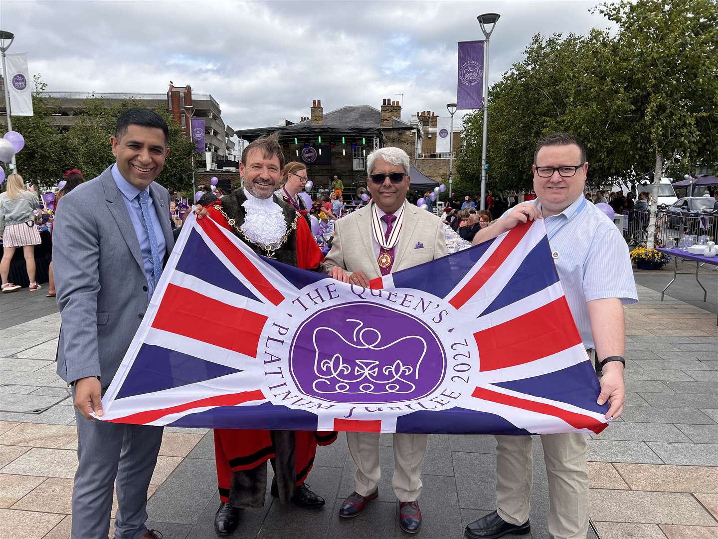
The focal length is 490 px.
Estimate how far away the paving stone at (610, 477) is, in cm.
302.7
